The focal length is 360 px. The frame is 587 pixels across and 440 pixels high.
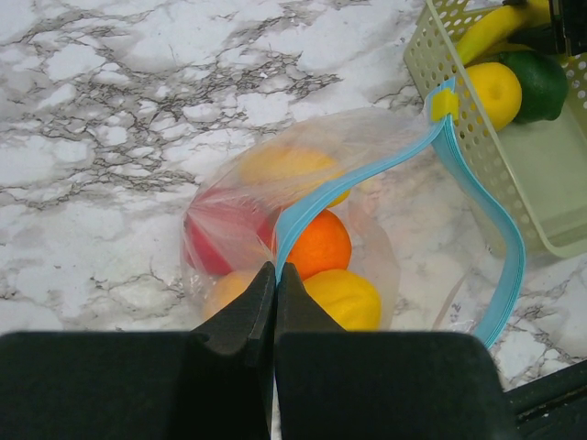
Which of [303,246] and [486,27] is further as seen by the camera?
[486,27]

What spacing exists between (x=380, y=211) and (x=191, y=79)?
0.252 metres

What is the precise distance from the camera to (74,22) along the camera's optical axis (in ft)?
1.278

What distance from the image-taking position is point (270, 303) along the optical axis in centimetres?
9.9

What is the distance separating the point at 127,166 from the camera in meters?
0.360

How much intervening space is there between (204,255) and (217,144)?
132 millimetres

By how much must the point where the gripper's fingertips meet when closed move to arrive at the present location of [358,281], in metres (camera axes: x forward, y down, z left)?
(0.123, 0.025, -0.053)

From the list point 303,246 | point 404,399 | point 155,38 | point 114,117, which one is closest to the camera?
point 404,399

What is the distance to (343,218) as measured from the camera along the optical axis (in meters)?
0.380

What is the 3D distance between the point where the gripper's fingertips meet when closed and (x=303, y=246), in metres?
0.142

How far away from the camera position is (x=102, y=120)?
36.7 cm

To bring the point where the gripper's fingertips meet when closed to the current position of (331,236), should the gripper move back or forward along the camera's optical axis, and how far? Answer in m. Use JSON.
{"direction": "forward", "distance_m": 0.150}

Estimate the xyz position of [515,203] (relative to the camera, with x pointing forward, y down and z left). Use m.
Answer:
(0.335, -0.019, -0.206)

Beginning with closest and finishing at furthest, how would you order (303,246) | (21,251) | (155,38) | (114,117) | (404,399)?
(404,399), (303,246), (21,251), (114,117), (155,38)

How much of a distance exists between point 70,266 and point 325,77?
1.093 feet

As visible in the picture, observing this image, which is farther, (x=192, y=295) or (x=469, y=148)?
(x=469, y=148)

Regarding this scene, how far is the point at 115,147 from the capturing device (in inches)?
14.29

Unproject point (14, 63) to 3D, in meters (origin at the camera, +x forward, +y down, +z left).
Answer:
(0.369, -0.167, 0.293)

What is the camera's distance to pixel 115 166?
0.358 m

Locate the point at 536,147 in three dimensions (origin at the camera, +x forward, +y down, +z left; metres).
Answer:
(0.434, -0.094, -0.292)

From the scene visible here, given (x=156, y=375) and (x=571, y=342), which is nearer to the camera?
(x=156, y=375)

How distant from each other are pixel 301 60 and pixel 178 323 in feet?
1.045

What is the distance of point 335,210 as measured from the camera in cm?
38.1

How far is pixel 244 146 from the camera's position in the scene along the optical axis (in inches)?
15.08

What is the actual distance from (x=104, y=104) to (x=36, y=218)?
0.435ft

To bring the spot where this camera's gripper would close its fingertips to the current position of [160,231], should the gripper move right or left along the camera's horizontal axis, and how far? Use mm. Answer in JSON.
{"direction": "left", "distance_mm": 126}

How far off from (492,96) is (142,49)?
374mm
